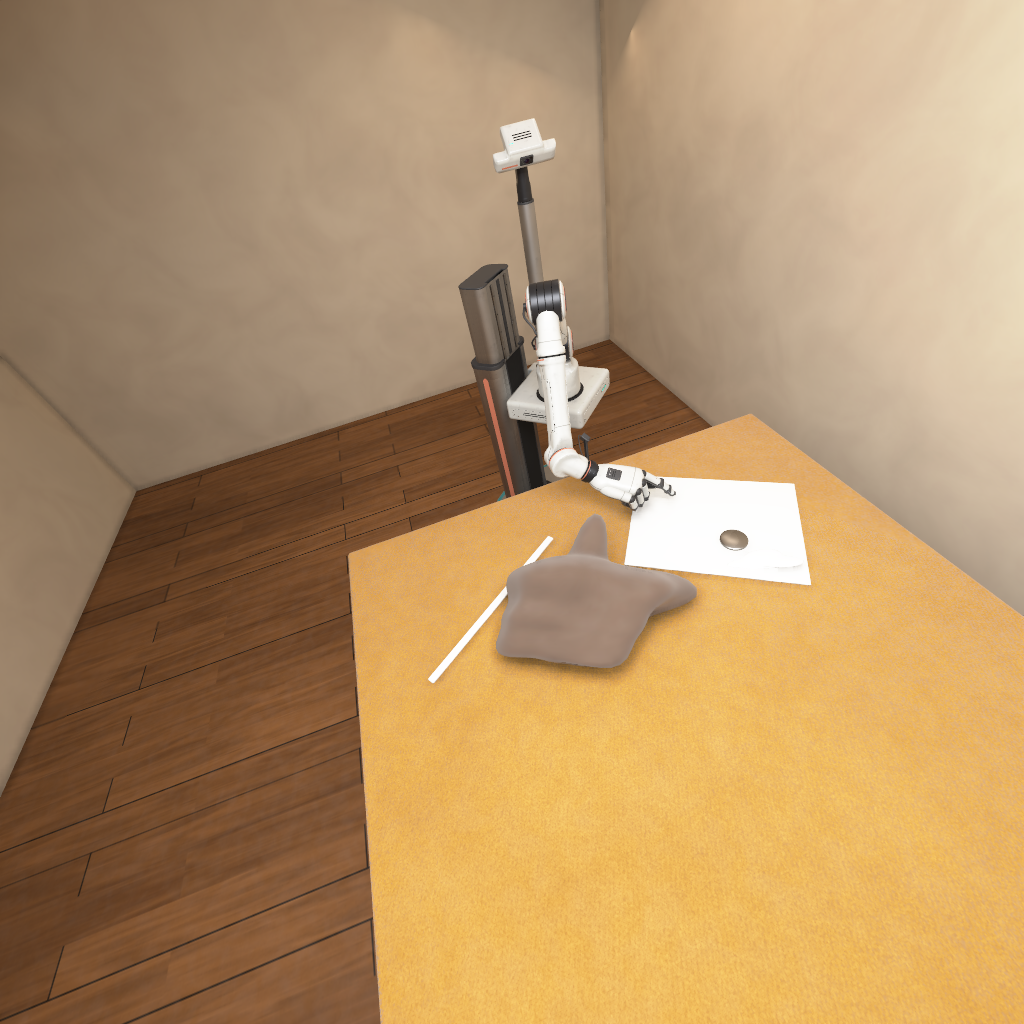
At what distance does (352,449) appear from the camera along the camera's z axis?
325.6cm

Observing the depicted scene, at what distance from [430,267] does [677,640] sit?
9.230 ft

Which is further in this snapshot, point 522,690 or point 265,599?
point 265,599

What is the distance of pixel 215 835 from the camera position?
1.669m

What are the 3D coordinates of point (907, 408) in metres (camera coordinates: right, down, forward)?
(1.341, -0.351, 1.598)

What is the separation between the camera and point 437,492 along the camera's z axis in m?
2.774

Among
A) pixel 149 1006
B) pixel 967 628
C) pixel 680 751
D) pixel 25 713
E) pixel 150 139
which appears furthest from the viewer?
pixel 150 139

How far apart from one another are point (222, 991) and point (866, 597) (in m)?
2.067

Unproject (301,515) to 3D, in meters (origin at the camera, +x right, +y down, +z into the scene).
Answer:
(-1.272, 0.021, 2.846)

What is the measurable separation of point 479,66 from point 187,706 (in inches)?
135.28

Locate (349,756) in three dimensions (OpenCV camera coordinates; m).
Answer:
(-0.615, 0.925, 1.782)

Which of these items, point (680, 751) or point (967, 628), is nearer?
point (680, 751)

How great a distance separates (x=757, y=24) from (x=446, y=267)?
1.890m

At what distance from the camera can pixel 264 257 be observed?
2.712 m

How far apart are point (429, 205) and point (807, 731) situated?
3.108 m

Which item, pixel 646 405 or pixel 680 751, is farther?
pixel 646 405

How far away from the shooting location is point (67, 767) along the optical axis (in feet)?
6.409

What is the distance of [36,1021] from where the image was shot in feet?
4.581

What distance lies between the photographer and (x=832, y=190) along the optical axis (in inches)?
62.69

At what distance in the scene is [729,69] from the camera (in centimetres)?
182.1

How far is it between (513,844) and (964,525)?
1.726m

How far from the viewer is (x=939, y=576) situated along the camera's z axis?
109.3 cm

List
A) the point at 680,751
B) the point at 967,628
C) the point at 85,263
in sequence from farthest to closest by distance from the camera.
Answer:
the point at 85,263, the point at 967,628, the point at 680,751
